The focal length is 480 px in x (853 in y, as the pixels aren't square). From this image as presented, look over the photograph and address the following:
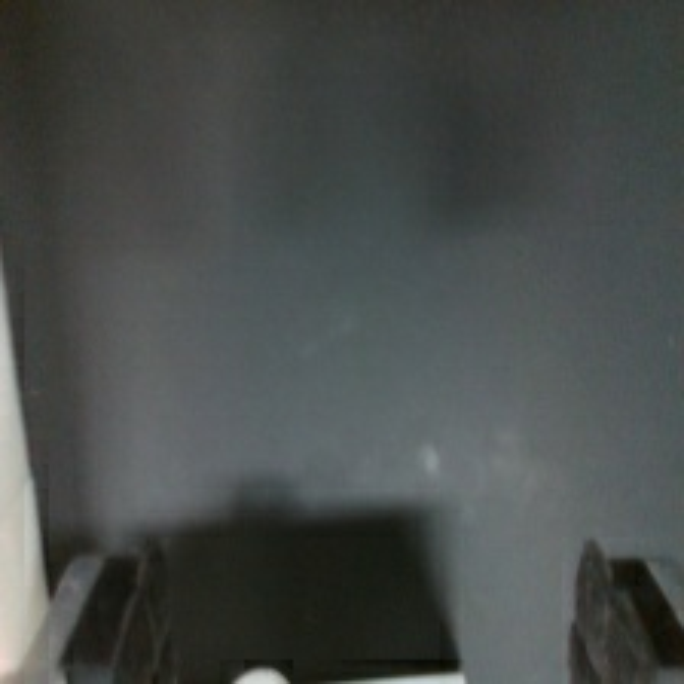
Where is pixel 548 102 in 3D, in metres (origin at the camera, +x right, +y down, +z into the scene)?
(0.045, -0.030, 0.109)

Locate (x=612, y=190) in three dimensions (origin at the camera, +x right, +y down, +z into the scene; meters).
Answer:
(0.063, -0.019, 0.114)

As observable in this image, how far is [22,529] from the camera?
0.398ft

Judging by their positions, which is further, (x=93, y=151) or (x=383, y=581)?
(x=383, y=581)

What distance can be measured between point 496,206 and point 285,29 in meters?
0.053

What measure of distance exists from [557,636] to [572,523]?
2.2 centimetres

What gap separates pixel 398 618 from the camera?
0.137 metres

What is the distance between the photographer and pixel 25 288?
0.112 m

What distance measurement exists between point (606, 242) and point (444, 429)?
0.046 meters

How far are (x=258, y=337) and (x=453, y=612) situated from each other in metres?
0.071

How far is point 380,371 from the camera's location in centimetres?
12.1

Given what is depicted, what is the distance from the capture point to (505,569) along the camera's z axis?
0.444ft

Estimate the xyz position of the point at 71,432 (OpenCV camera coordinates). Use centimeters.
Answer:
(-6.8, 1.3, 12.0)

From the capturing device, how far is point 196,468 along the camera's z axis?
4.87 inches

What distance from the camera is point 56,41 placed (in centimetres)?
10.2

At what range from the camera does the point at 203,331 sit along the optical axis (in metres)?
0.116

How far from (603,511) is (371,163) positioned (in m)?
0.084

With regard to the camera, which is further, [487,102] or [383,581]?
[383,581]

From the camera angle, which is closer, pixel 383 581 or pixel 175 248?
pixel 175 248

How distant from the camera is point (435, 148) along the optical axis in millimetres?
110

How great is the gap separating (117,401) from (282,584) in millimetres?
50
